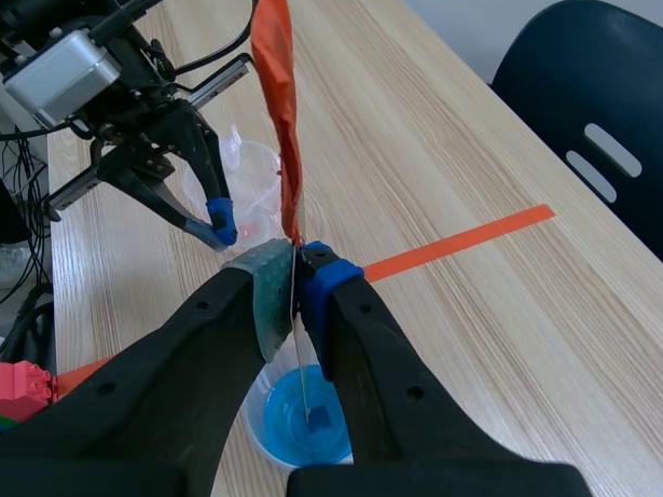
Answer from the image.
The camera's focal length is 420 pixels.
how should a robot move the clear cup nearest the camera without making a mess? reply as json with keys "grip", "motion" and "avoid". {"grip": "gently around the sides", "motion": "slow and upright", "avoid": "tilting or squeezing it, since there's blue stuff inside that could spill"}
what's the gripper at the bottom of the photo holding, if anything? a thin tool with an orange-wrapped handle
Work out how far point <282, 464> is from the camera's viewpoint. 324 mm.
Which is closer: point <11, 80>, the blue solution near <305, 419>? Point <11, 80>.
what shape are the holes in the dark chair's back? long rounded slots
